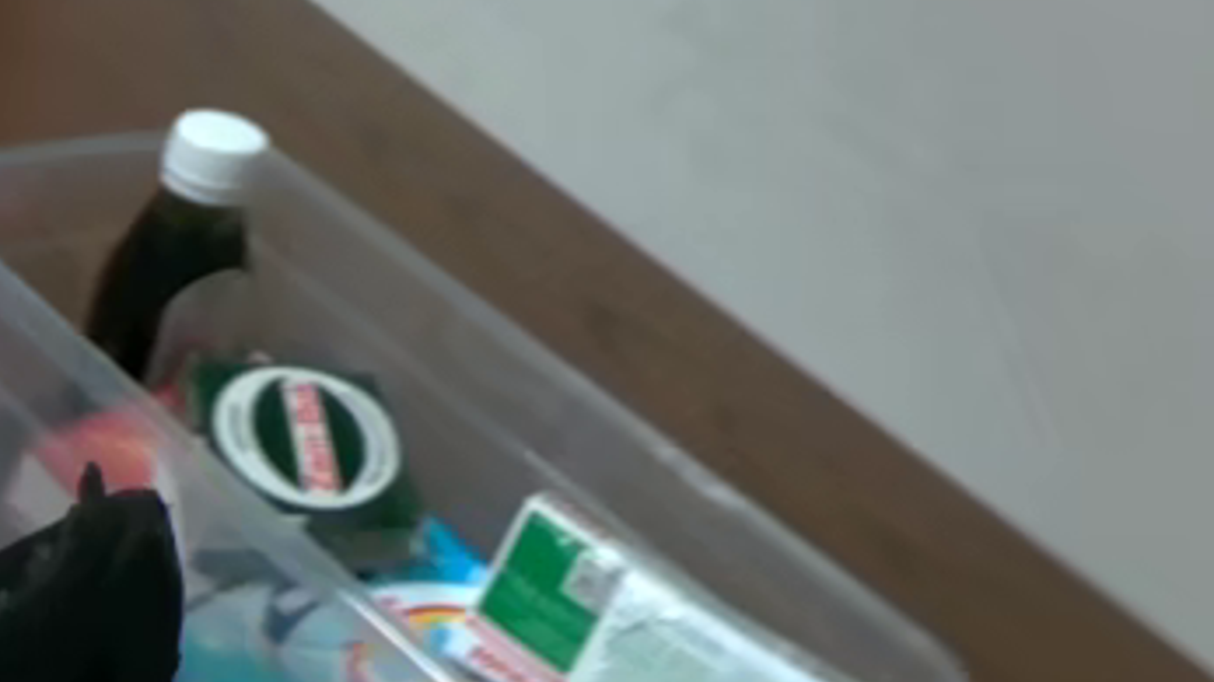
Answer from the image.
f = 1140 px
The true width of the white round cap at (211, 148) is 2.7 cm.
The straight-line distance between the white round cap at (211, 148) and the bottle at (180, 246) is 3.6 cm.
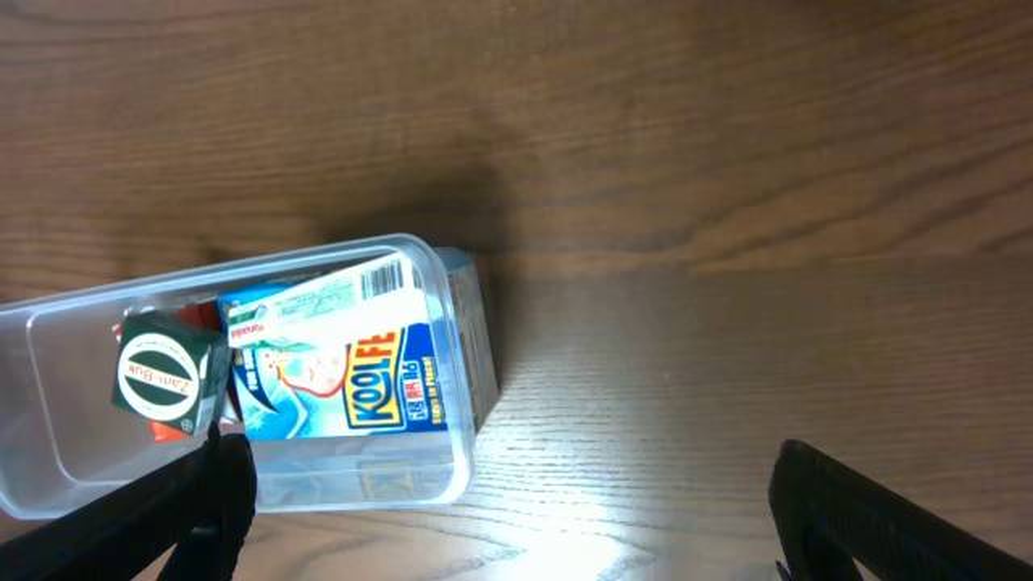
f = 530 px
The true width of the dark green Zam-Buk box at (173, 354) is 6.6 cm.
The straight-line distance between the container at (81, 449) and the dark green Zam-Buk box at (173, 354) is 12.4 cm.
